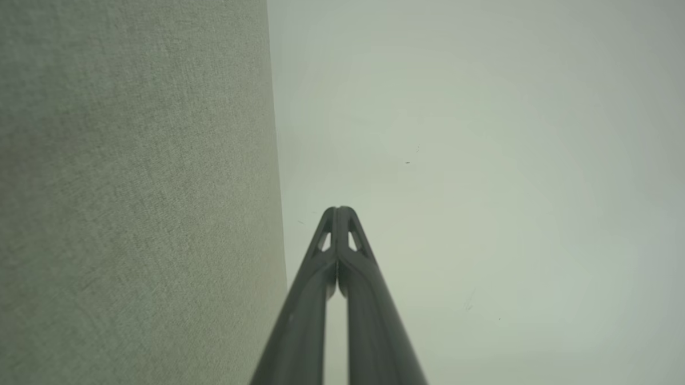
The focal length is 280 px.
which is deeper the spot at column 359, row 197 or the spot at column 77, row 16
Answer in a sentence. The spot at column 359, row 197 is more distant.
Relative to the camera, is the spot at column 213, row 304 nearer than the spot at column 453, row 12? Answer yes or no. yes
From where the camera is, is the spot at column 131, row 301 the more distant one compared to the spot at column 334, row 59? Answer yes or no. no
